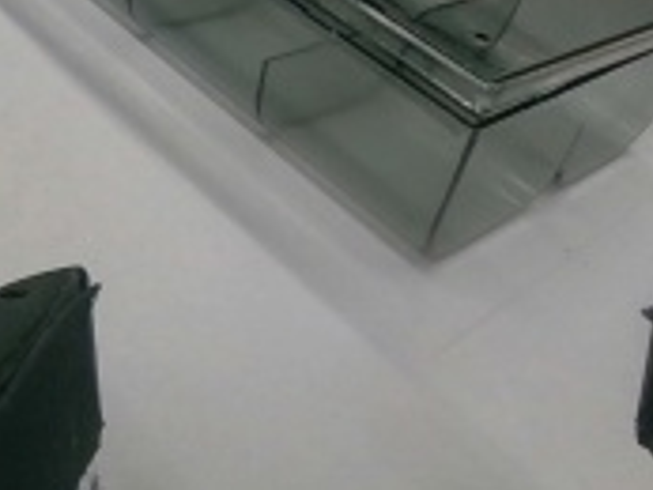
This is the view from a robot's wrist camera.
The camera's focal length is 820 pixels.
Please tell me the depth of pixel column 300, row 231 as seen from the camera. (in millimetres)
205 millimeters.

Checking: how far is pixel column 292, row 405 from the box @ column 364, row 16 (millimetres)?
87 millimeters.

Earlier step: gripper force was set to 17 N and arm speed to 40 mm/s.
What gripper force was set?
17 N

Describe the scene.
A translucent grey-green container with inner dividers sits on a plain white surface, partly out of frame at the top. Dark gripper fingers show at the left and right edges.

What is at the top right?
It is a see-through, grey-green plastic container with dividers.

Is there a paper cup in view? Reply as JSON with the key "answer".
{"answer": "no"}

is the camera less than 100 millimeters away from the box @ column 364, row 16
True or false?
False.

